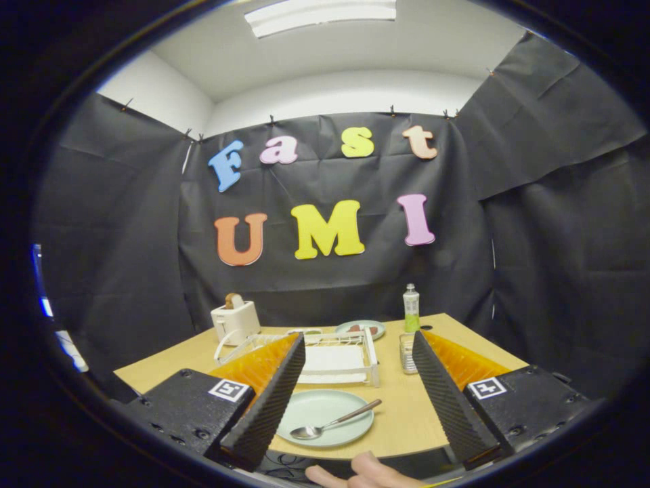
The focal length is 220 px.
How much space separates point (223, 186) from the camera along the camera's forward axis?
117.8 cm

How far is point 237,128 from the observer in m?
1.299

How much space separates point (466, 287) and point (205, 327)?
1.510 metres

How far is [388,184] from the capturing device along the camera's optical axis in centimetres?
109.9

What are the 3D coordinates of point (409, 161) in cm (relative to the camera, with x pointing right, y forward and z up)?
(46.4, 109.3, 54.5)

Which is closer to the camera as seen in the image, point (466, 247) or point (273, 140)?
point (466, 247)

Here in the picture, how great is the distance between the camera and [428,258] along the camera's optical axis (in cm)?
103.1

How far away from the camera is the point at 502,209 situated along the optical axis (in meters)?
0.815

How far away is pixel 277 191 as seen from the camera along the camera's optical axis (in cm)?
114.8

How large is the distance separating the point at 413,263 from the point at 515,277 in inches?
21.96

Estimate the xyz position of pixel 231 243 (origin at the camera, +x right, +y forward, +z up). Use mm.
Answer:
(-517, 1129, 5)

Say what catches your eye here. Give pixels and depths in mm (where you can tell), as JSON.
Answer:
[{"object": "green-and-white bottle", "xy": [412, 308], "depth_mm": 722}, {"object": "small mesh basket", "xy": [407, 353]}, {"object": "white toaster", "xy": [235, 318], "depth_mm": 729}, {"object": "pale green plate", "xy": [321, 416]}, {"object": "wooden table", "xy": [404, 414]}, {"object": "white wire dish rack", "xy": [334, 353]}]

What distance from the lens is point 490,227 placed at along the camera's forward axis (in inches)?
37.22

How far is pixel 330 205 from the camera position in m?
1.116

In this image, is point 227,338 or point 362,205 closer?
point 227,338

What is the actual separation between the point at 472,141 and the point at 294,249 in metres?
1.249

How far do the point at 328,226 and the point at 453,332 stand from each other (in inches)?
31.55
